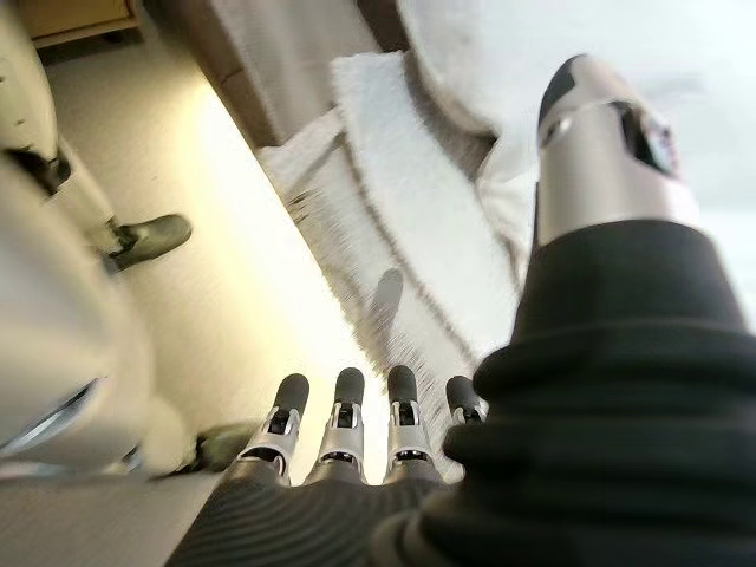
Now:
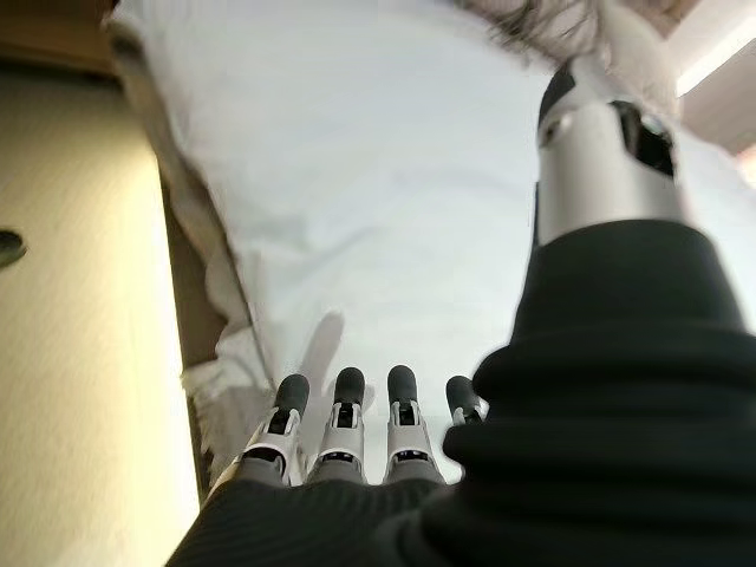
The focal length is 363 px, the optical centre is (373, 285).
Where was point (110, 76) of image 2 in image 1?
[129, 30]
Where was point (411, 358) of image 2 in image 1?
hidden
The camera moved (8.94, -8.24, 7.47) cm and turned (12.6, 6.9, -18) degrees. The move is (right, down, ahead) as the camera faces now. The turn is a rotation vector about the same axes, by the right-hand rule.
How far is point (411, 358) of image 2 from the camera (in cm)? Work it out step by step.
In image 1: hidden, so can't triangulate
Depth ≈ 27.6 cm
